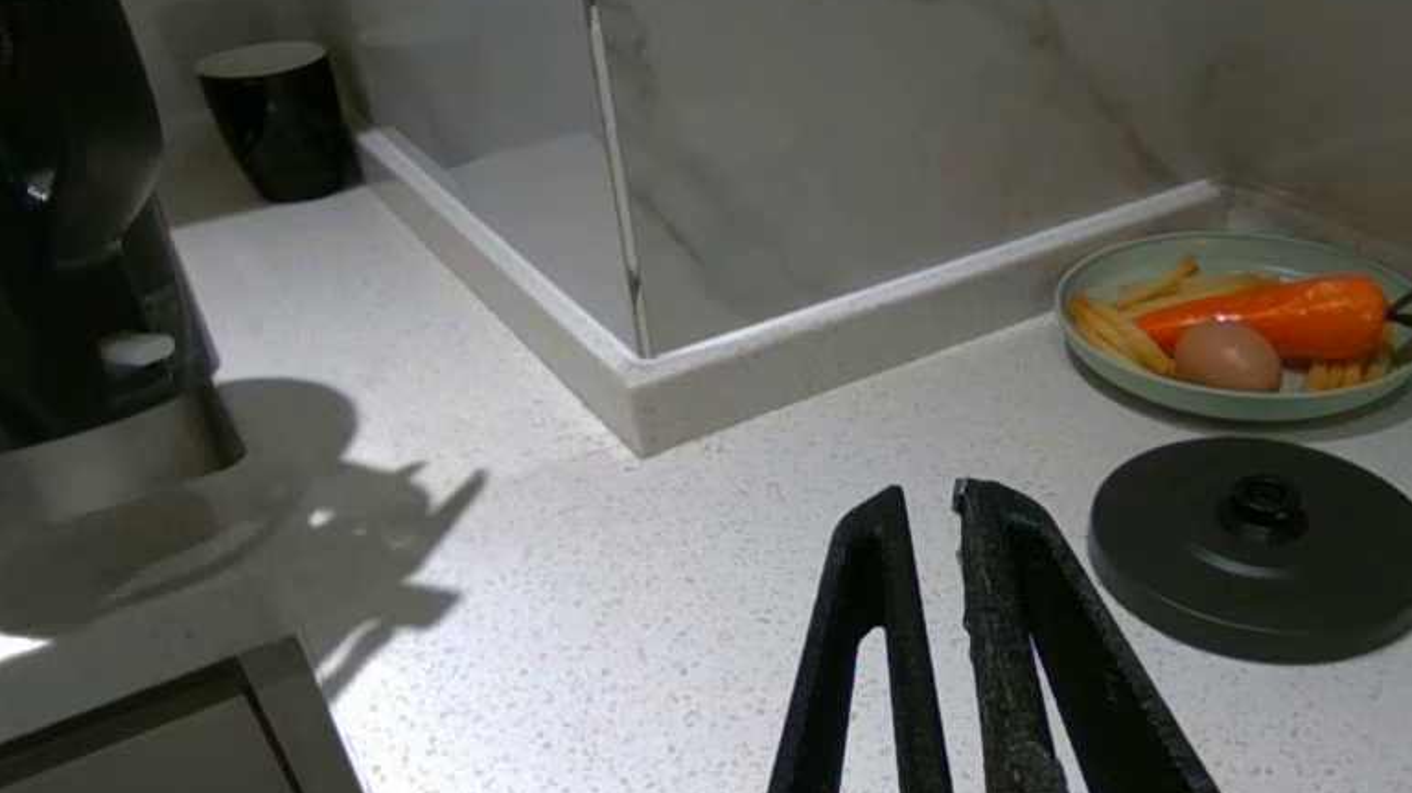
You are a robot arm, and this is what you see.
**Question:** What's the actual width across the small black cup at [271, 118], in mm? Return JSON.
**Answer:** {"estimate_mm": 87}

**Question:** In the actual world, the small black cup at [271, 118] is how far from the white speckled counter at [593, 661], in mm? Return JSON.
**Answer:** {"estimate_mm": 613}

**Question:** I'd like the distance from the camera to the white speckled counter at [593, 661]. In mm, please. Return JSON.
**Answer:** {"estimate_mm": 477}

**Question:** Need the closer of the kettle at [45, 293] and the small black cup at [271, 118] to the camera. Return JSON.
**Answer:** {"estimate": "kettle"}

